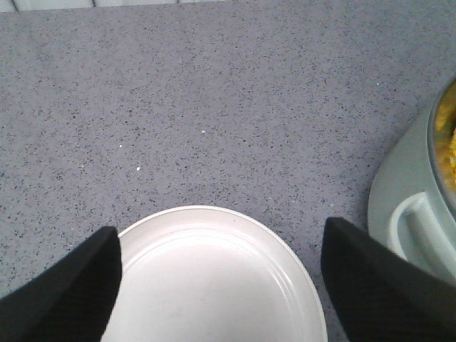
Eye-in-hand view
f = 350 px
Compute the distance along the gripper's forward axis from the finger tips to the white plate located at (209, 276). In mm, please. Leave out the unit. 146
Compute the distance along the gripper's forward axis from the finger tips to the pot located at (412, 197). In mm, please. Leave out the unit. 91
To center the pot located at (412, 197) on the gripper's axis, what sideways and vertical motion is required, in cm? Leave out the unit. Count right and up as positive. [+12.0, -3.2]
